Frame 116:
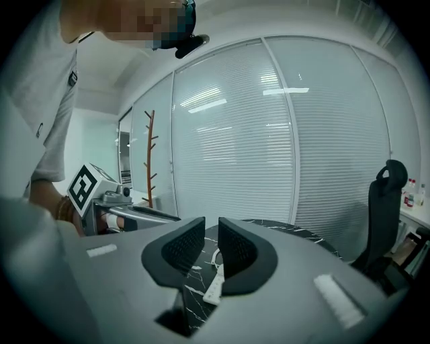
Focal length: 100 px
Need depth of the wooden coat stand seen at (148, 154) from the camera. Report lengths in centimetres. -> 83.2 centimetres
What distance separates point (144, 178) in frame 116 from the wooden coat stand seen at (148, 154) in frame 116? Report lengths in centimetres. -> 63.9 centimetres
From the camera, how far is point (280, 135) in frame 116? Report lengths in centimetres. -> 58.7 centimetres
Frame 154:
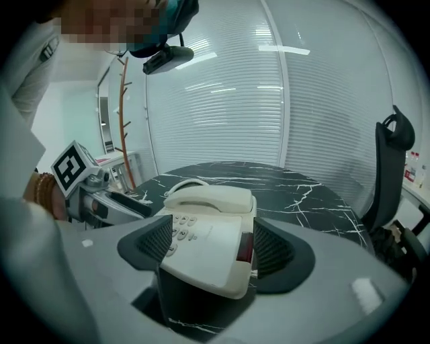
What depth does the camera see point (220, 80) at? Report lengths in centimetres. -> 49.5 centimetres
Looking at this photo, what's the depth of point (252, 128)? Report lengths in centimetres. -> 54.1 centimetres
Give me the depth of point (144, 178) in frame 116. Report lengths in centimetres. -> 126.3 centimetres
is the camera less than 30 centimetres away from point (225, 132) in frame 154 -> no
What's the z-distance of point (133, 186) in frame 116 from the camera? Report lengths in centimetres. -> 144.9 centimetres
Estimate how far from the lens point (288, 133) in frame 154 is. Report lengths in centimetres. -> 44.6 centimetres
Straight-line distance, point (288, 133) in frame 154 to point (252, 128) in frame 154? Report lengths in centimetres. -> 19.7 centimetres
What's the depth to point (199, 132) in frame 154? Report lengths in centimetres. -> 66.7 centimetres
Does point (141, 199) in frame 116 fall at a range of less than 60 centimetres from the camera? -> no
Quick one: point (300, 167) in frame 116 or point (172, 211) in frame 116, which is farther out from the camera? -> point (172, 211) in frame 116
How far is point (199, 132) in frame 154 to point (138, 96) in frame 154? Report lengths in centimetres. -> 79.6 centimetres
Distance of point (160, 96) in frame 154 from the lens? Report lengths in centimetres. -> 65.8 centimetres
